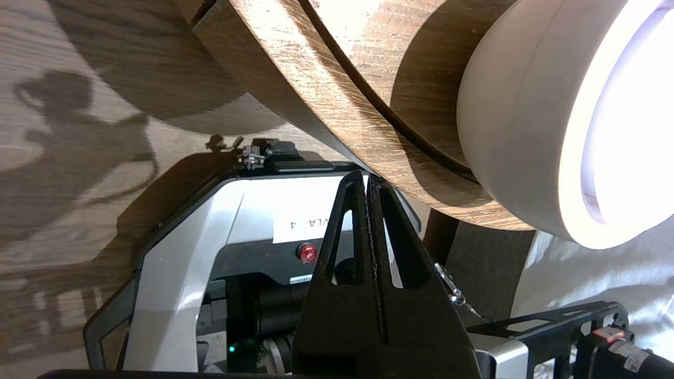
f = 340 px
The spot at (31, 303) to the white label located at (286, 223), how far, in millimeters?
About 516 mm.
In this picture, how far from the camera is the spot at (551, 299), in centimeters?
60.3 cm, roughly.
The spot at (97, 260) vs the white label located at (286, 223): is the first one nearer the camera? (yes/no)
No
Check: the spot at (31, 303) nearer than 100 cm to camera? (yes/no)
Yes
